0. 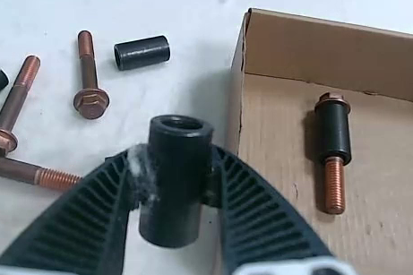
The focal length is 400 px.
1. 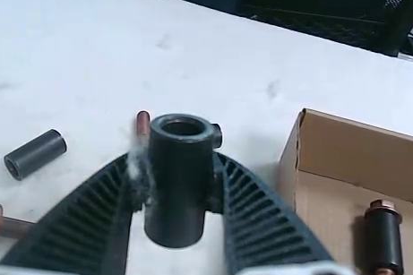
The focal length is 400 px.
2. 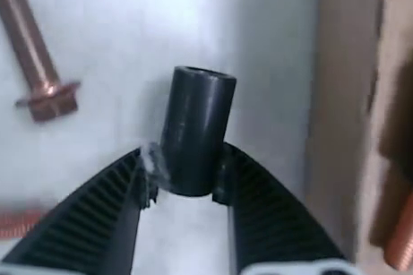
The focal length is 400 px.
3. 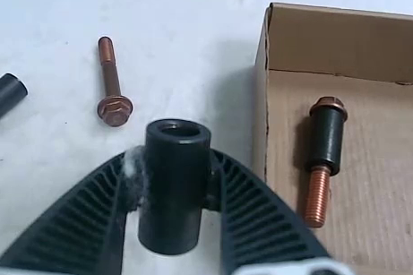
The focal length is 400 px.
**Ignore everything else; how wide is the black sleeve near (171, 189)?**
Approximately 2.0 cm

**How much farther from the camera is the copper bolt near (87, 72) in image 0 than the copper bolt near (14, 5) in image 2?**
13.3 cm

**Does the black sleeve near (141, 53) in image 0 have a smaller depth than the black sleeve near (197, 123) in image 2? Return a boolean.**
False

